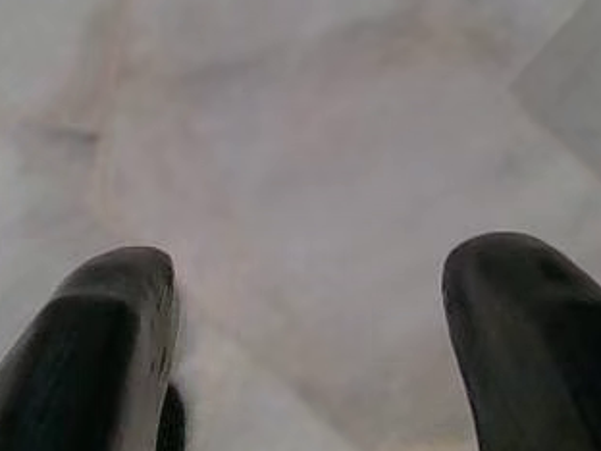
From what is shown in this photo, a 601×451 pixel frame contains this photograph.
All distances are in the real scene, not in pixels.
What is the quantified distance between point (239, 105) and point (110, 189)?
13.5 centimetres

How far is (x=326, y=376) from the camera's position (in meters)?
0.66

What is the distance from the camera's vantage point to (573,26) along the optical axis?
29.05 inches

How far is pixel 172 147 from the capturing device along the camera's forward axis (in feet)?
2.18

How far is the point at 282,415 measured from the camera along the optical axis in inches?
25.64

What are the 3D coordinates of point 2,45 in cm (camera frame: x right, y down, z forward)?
(-26.3, -15.8, 65.7)

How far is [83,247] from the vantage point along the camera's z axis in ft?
2.13

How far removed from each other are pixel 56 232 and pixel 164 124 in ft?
0.43

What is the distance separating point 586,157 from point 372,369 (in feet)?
0.91

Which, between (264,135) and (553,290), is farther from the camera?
(264,135)

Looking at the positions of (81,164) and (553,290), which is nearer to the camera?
(553,290)

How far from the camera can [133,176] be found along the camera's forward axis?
660 mm

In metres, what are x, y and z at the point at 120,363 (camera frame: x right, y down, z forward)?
(-0.016, 0.012, 0.069)

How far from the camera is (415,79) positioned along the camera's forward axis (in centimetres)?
69.8

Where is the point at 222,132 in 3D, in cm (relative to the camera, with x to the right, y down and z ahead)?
(-7.0, -8.2, 67.2)

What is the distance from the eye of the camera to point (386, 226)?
0.68 meters

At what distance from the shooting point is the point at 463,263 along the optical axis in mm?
100

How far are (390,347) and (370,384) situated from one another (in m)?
0.04

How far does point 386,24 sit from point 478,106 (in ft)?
0.37
